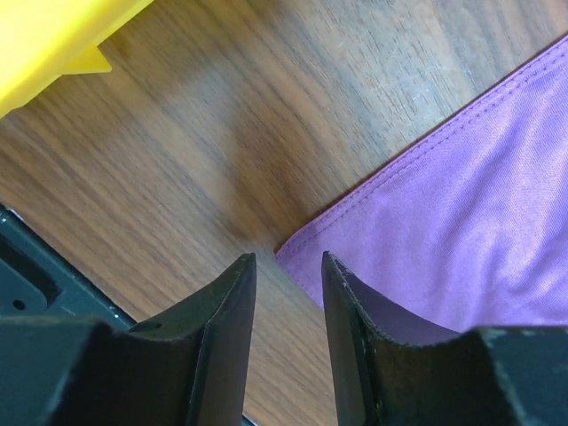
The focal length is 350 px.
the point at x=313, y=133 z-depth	14.3 cm
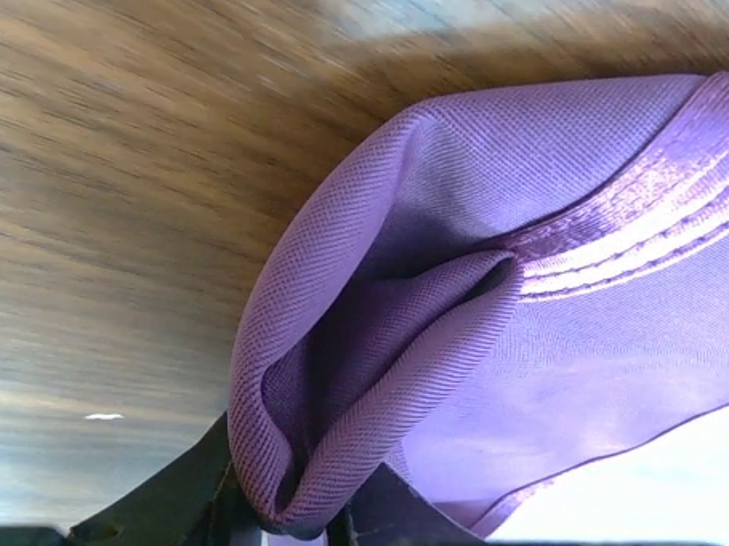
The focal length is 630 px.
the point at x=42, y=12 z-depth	7.0 cm
